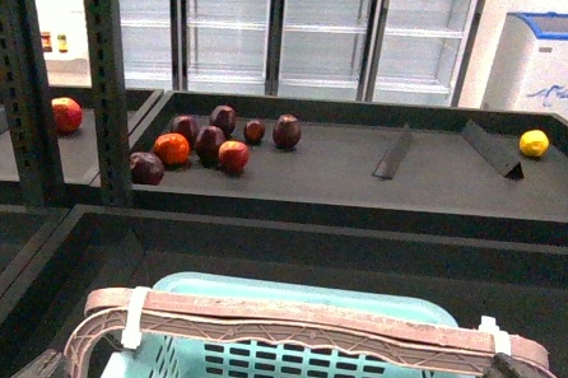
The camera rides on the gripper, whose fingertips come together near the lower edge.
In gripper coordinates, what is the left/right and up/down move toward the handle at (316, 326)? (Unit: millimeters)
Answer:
42 millimeters right; 102 millimeters down
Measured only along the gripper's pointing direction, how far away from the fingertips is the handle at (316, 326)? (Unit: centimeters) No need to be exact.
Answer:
Around 15 centimeters
